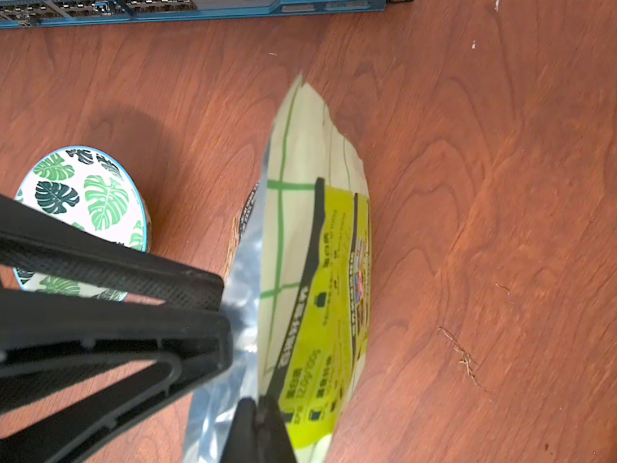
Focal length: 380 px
(1) If the image is split into two equal columns numbered 0 and 1 from the right, which holds the breakfast bowl located at (84, 195), column 0 or column 1?
A. column 1
B. column 0
Solution: A
(2) After a top-bottom mirror of this image, would the part of the breakfast bowl located at (84, 195) sit in the left or right half?
A. left
B. right
Solution: A
